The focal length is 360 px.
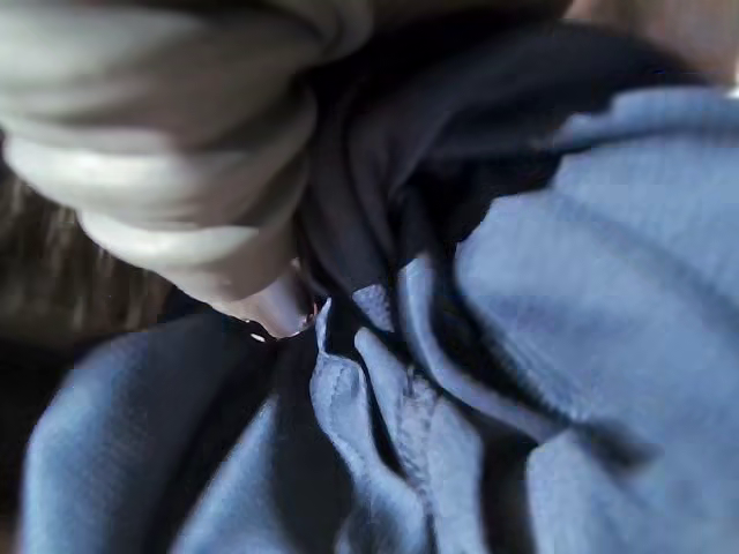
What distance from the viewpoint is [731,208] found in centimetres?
6.7

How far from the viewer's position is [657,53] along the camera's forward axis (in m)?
0.075

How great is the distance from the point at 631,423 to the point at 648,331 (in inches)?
0.69

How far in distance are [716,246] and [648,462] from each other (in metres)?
0.042

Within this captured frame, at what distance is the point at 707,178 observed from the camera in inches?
2.71

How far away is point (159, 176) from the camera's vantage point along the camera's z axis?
2.31 inches

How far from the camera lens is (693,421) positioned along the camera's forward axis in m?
0.064

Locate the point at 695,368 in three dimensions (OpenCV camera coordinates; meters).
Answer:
(0.062, 0.013, 0.065)

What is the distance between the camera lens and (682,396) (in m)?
0.066

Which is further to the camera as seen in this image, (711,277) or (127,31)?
(711,277)

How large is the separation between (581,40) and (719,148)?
34 mm

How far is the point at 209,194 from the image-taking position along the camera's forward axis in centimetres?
6.2

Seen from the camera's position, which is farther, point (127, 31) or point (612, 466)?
point (612, 466)

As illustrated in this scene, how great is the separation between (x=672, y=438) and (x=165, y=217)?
98 mm

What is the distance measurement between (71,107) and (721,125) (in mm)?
111

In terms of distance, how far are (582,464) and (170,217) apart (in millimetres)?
85

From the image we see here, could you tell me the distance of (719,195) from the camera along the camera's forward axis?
0.068 meters

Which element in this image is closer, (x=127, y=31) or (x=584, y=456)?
(x=127, y=31)

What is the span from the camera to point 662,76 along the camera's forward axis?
7.6 centimetres

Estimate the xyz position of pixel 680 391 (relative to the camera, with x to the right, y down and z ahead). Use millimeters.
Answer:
(59, 18, 66)

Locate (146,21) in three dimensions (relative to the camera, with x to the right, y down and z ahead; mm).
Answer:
(-24, -31, 42)
